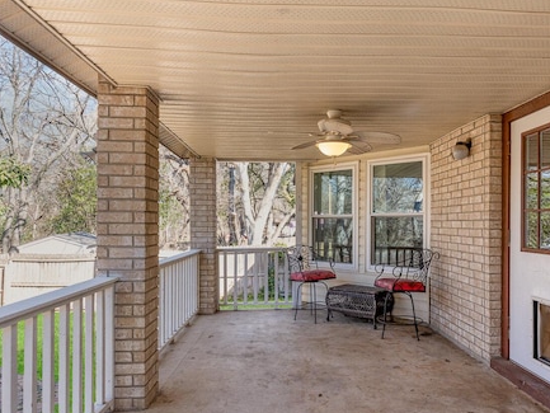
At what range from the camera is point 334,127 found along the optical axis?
328 centimetres

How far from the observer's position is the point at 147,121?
118 inches

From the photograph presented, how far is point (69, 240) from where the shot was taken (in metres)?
10.3

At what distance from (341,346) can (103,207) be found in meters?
2.76

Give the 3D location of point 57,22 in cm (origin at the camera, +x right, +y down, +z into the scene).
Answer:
(-96, -82, 198)

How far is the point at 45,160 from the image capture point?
10659 millimetres

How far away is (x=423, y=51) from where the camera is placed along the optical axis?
2.28 metres

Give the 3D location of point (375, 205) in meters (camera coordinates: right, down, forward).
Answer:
(1.38, -0.02, 6.02)

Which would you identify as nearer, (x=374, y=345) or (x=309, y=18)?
(x=309, y=18)

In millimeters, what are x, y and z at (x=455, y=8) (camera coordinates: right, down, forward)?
(756, -831, 1781)

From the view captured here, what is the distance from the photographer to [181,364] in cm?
403

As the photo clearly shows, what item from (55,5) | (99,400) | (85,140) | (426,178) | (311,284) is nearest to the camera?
(55,5)

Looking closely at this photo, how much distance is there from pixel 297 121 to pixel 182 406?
8.11 feet

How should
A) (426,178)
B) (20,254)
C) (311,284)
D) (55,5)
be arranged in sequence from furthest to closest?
(20,254) → (311,284) → (426,178) → (55,5)

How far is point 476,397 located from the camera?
3147mm

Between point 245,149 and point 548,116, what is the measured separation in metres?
3.52

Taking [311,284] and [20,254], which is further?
[20,254]

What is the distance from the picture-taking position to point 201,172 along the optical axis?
247 inches

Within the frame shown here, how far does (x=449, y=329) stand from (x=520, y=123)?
2322mm

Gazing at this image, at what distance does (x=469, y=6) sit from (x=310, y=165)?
16.3 feet

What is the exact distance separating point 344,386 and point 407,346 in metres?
1.34

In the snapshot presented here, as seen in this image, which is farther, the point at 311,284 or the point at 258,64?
the point at 311,284

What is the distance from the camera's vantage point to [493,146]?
3717 millimetres
